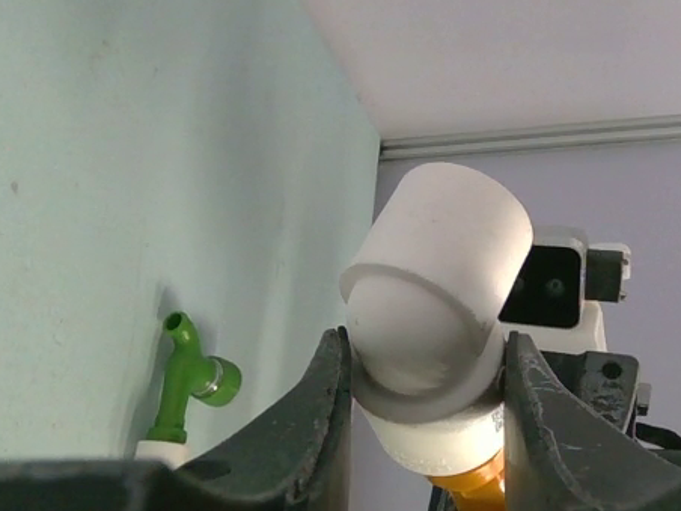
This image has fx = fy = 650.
Depth estimate for the point at [213, 284], please.
1) 0.59 m
2) 0.30 m
3) 0.84 m
4) 0.42 m
1
How far does the point at [324, 364] lie from the point of view of this shot?
1) 0.12 m
2) 0.17 m
3) 0.24 m
4) 0.09 m
1
Tell me the distance between the camera and the point at [234, 223].
1) 0.34 m
2) 0.63 m
2
Report the depth value at the point at [484, 14].
1) 0.47 m
2) 1.29 m
3) 0.78 m
3
Estimate the camera's range to the point at [656, 309].
1) 1.40 m
2) 0.84 m
2
Depth estimate for the point at [48, 258], please.
1) 0.43 m
2) 0.22 m
1
How far is the point at [324, 364] located from the point at [401, 241]?
0.03 m
